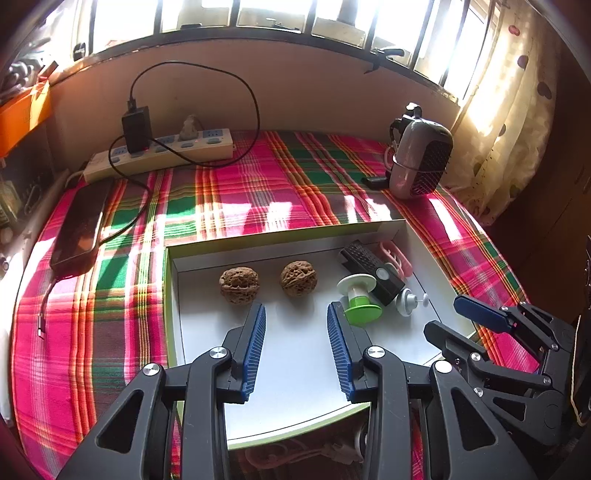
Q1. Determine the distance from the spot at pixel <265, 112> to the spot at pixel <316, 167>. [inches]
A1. Around 6.8 inches

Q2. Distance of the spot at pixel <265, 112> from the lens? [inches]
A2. Around 15.3 inches

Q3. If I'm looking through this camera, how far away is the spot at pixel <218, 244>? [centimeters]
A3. Around 17.5 centimeters

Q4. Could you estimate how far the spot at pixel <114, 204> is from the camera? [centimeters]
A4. Around 22.6 centimeters

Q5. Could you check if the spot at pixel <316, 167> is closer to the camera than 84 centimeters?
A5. Yes

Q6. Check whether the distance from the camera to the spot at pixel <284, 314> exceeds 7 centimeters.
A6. Yes

